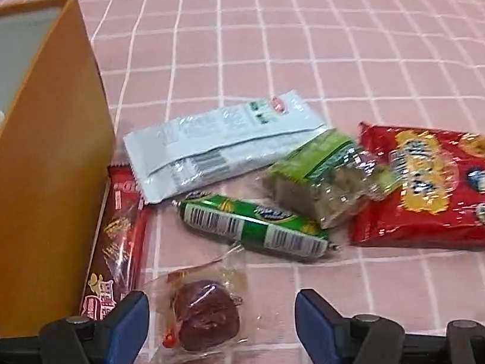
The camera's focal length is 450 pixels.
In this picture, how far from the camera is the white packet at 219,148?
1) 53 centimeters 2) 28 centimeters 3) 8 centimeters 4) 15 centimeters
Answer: 2) 28 centimeters
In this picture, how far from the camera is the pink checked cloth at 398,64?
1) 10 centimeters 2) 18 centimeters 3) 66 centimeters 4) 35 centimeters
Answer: 4) 35 centimeters
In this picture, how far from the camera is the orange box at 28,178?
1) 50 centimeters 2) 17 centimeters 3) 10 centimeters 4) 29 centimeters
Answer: 2) 17 centimeters
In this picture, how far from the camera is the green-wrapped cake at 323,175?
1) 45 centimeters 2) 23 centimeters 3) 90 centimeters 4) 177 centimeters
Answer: 2) 23 centimeters
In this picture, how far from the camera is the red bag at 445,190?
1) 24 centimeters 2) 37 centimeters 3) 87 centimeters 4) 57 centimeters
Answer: 1) 24 centimeters
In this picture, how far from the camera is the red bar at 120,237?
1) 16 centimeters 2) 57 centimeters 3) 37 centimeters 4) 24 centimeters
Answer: 4) 24 centimeters
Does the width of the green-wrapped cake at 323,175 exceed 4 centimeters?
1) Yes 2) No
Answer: 1) Yes
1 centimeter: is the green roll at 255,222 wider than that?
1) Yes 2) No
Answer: 1) Yes
